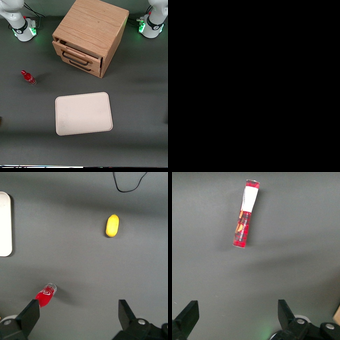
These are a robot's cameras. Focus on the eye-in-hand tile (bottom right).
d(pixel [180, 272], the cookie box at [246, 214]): 380 millimetres.
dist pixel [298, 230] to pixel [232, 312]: 475 millimetres.
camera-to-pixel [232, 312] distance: 637 millimetres.
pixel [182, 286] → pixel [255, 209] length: 452 millimetres.
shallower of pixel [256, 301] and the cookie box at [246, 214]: The cookie box at [246, 214].
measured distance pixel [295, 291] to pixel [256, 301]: 185 millimetres.
